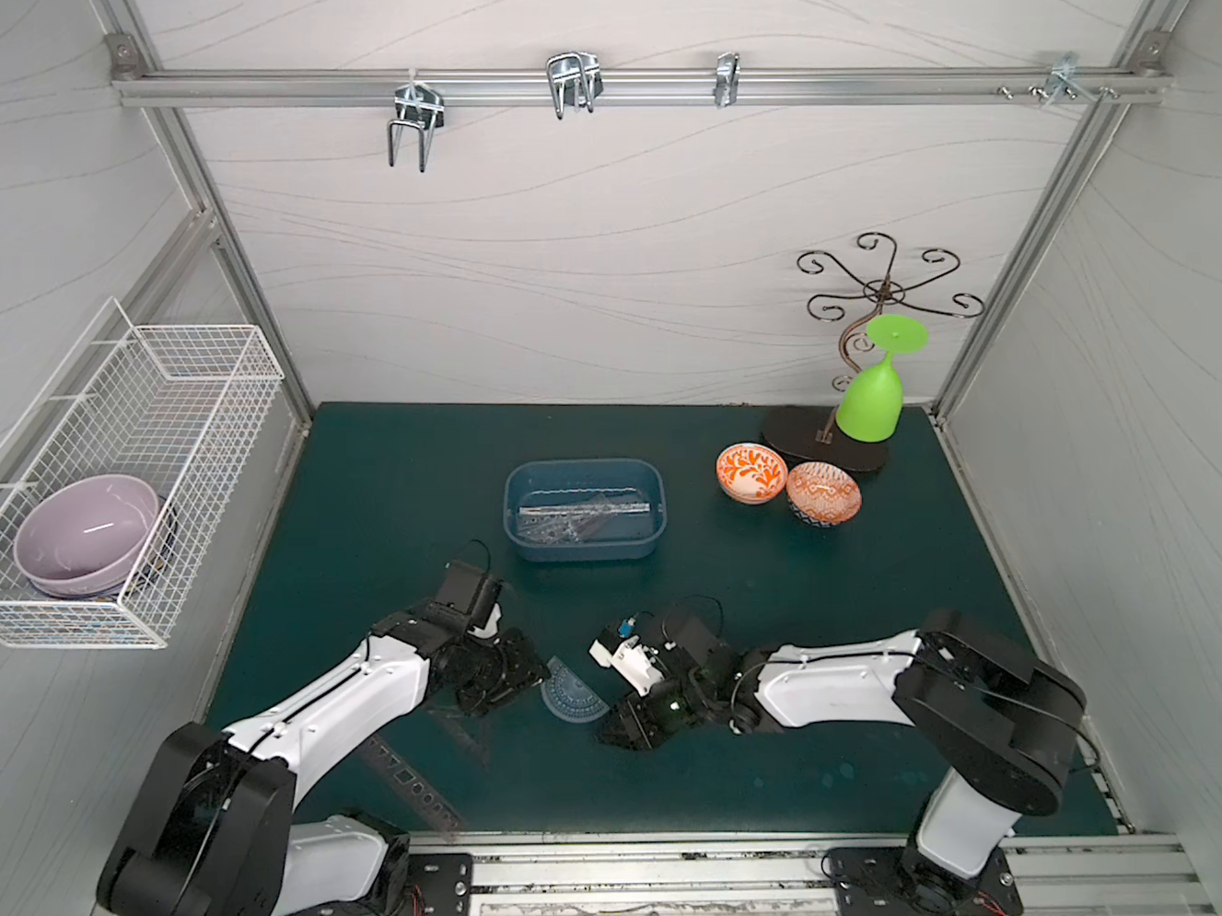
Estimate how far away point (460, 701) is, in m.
0.792
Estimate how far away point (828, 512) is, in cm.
107.9
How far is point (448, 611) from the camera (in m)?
0.700
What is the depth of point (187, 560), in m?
0.634
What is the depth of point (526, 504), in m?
1.092
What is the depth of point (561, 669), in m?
0.921
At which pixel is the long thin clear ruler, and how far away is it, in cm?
(574, 509), 107.6 cm
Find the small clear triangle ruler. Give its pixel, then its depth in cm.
(476, 732), 86.8 cm
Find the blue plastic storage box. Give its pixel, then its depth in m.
(555, 509), 1.078 m
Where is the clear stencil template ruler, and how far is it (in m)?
(568, 524), 1.064 m
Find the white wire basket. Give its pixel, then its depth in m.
(148, 426), 0.774 m
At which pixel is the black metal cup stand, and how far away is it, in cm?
(810, 436), 117.3 cm
